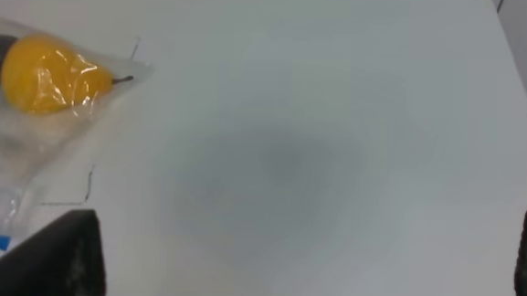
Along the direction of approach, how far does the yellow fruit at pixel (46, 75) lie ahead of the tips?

37.3 cm

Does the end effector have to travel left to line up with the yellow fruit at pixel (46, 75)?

Yes

